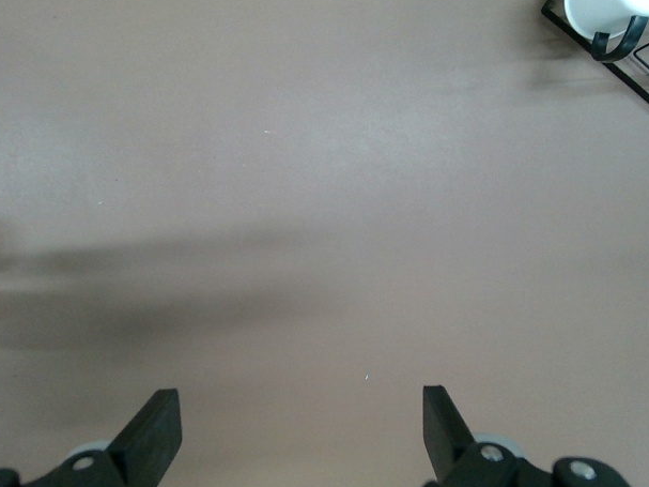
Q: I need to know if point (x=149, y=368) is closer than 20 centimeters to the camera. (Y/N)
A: N
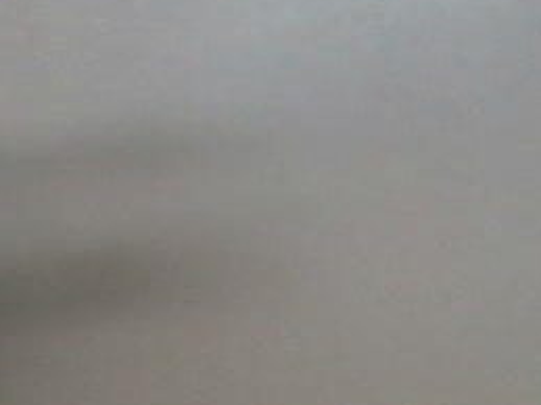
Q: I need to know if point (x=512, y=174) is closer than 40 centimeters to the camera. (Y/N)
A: N
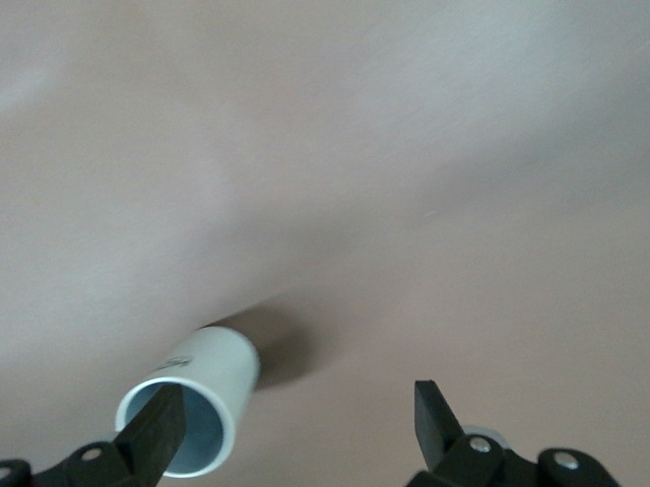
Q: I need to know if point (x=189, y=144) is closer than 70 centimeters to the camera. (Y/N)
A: Y
